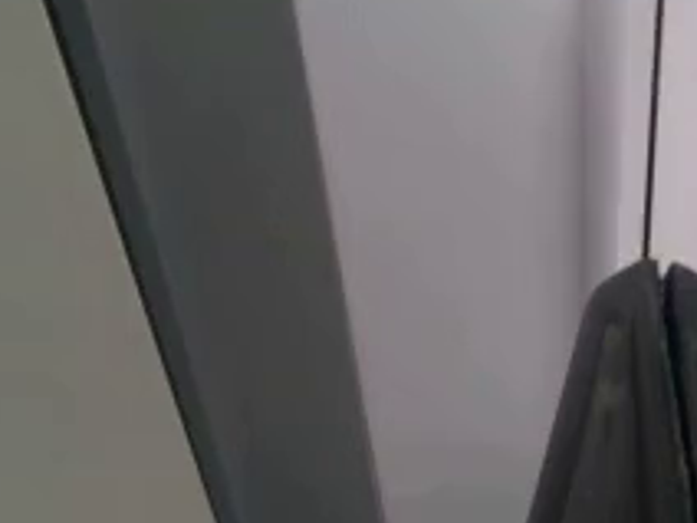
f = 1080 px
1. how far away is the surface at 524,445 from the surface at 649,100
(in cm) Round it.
52 centimetres
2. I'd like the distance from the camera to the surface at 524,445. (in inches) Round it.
34 inches
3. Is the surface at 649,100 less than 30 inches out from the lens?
yes
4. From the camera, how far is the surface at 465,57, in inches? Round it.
26 inches
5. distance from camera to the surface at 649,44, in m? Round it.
0.37 metres
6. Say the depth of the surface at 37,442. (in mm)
519 millimetres
